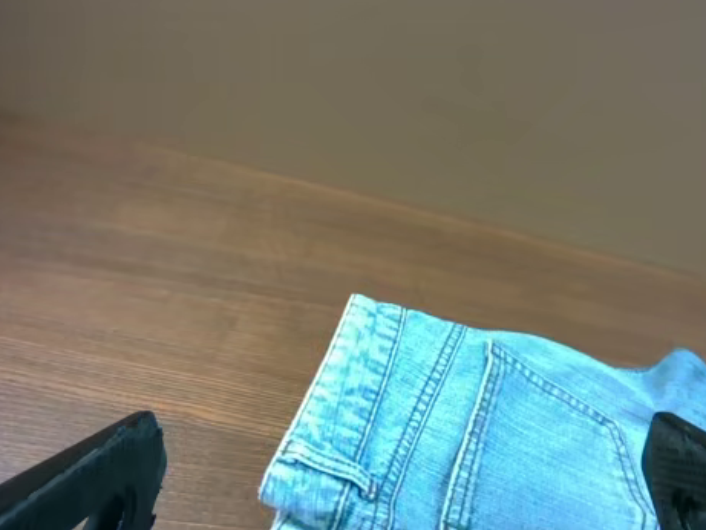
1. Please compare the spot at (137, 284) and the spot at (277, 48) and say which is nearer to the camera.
The closer one is the spot at (137, 284).
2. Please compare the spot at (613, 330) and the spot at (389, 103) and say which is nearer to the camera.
The closer one is the spot at (613, 330).
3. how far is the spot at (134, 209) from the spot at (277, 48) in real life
Somewhere around 8.8 in.
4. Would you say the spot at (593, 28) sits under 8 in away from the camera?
No.
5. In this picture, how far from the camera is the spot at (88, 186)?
About 19.6 in from the camera.
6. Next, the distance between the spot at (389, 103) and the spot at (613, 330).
Roughly 13.3 in.
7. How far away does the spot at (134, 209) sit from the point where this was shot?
18.8 in, roughly.
